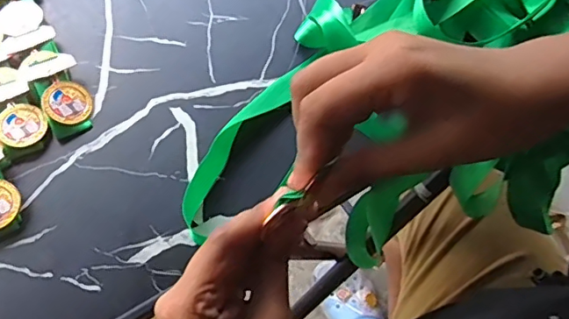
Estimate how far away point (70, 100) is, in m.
0.41
